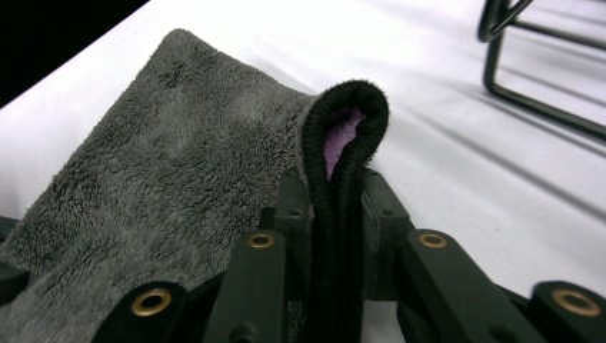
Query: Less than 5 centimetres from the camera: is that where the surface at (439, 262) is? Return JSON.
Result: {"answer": false}
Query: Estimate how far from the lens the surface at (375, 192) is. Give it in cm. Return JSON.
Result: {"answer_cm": 8.5}
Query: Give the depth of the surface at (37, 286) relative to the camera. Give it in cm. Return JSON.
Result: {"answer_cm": 11.7}
